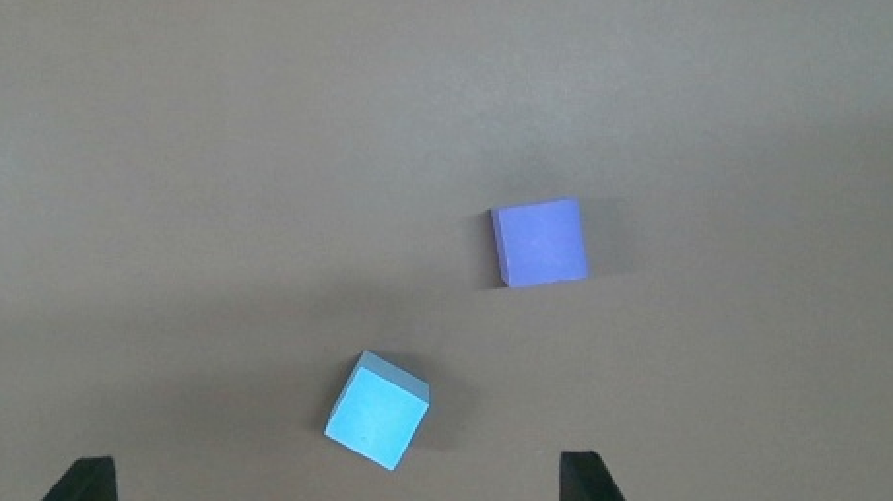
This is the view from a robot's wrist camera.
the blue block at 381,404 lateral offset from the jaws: right: 0.9 cm
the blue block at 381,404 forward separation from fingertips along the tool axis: 38.8 cm
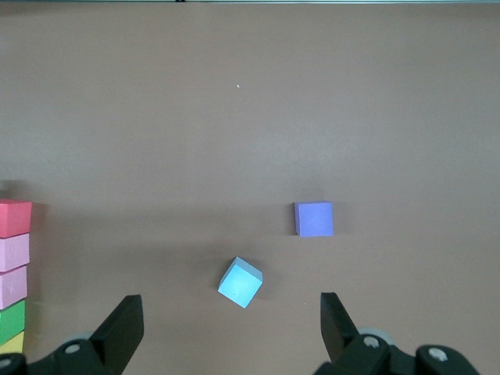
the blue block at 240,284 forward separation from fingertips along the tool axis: 36.6 cm
